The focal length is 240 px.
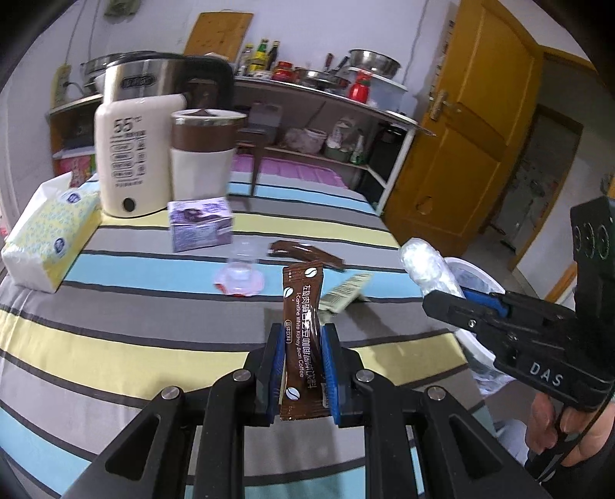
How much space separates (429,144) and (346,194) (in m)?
0.89

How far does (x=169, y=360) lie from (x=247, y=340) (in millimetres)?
66

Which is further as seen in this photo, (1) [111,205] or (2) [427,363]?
(1) [111,205]

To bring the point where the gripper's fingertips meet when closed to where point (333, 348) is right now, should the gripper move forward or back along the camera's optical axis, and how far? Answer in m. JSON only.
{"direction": "back", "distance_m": 0.034}

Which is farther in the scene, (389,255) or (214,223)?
(389,255)

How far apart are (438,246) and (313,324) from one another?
5.238 feet

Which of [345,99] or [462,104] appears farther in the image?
[462,104]

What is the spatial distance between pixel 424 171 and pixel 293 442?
4.285ft

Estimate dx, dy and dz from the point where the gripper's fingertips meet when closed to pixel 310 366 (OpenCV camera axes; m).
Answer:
(0.003, 0.013, -0.021)

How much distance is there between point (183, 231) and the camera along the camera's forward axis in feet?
0.71

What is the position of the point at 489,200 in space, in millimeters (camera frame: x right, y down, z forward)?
(1249, -460, 1193)

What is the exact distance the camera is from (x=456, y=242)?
141.9 cm

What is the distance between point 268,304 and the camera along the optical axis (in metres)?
0.21

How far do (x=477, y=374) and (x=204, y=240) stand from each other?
38.6cm

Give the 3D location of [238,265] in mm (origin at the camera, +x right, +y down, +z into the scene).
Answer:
(-70, -3, 243)

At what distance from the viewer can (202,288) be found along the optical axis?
207 mm

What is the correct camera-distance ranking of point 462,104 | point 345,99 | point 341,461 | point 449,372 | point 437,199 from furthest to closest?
point 437,199 > point 462,104 > point 345,99 > point 449,372 > point 341,461

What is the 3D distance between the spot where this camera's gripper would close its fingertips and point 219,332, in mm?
87

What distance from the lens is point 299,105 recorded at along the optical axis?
3.497ft

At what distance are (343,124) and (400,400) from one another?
45.04 inches

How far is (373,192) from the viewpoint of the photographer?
1.21m

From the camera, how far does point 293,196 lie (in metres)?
0.39

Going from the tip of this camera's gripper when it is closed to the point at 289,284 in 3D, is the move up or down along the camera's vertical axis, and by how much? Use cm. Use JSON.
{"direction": "up", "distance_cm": 2.5}

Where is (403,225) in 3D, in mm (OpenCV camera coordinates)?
(583, -252, 1294)

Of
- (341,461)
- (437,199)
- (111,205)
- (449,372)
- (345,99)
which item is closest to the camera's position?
(341,461)

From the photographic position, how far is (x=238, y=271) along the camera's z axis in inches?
9.26

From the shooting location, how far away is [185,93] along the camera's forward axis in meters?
0.22
